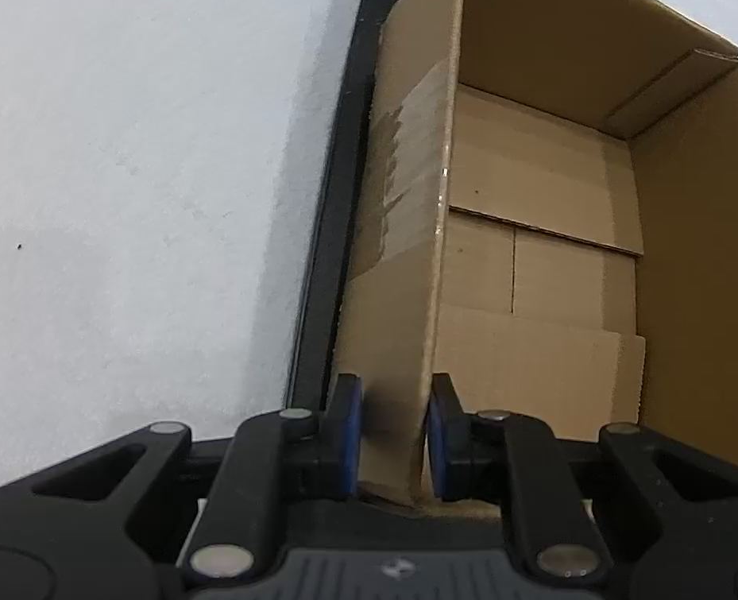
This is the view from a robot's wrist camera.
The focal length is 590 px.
What's the camera's distance to the spot at (442, 106) (inches)? Just the number. Answer: 5.9
What's the distance between the spot at (234, 125) and the spot at (117, 325) (inches)? Just the number. Answer: 3.8
How far off is the spot at (640, 159) from the spot at (519, 303) (inches)? Just the number. Answer: 3.9
